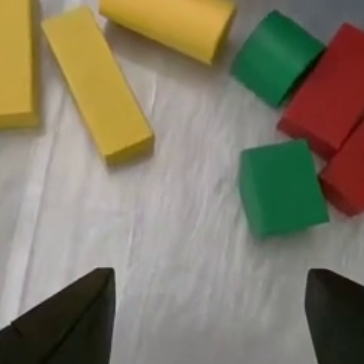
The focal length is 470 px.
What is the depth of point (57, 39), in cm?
21.9
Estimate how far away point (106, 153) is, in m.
0.21
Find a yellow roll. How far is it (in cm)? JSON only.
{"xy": [168, 10], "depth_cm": 21.1}
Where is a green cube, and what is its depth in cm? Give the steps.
Position in the image: (280, 187)
Edge pixels: (270, 145), (291, 233)
Size in the image = sqrt((291 - 270)**2 + (233 - 145)**2) = 90 px
True size ~ 3.9 cm
Depth = focal length * true size / size in the image = 470 * 3.9 / 90 = 20.4 cm
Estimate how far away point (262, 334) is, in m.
0.20
